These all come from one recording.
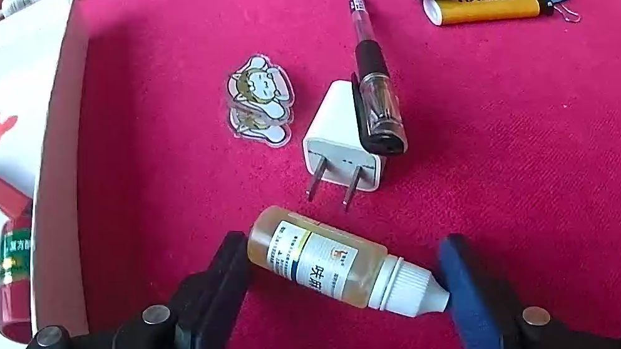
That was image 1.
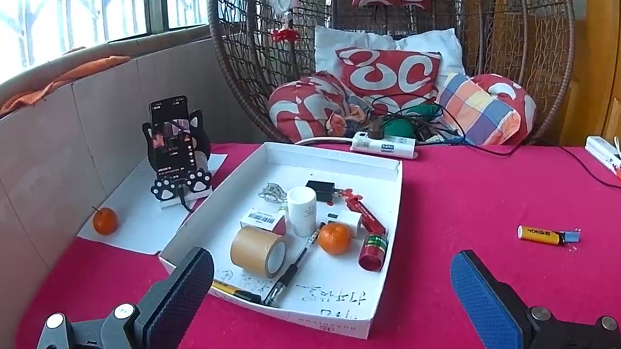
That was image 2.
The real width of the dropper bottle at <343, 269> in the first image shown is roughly 0.019 metres.
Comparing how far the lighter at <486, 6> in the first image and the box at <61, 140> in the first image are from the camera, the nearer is the box.
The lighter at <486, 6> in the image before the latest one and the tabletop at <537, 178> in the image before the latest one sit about 0.104 metres from each other.
